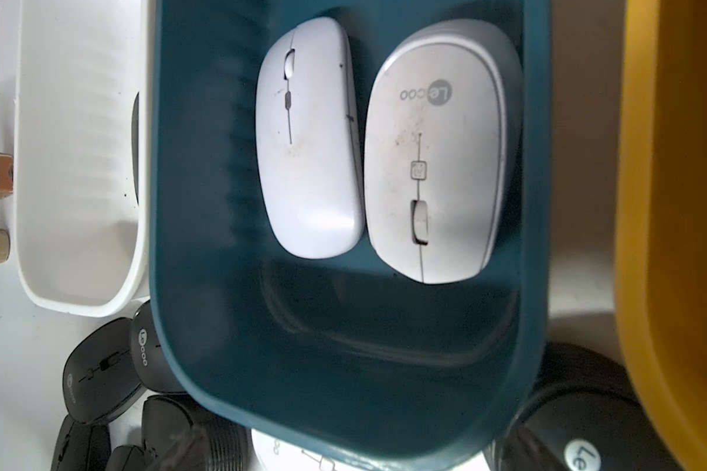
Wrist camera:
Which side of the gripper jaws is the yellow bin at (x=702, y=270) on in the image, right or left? right
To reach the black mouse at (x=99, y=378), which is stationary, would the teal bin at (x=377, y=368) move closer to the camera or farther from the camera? farther
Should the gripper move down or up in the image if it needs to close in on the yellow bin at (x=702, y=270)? up
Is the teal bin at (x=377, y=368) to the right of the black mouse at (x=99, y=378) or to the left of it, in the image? right
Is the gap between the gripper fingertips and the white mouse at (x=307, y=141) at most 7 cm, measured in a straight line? No
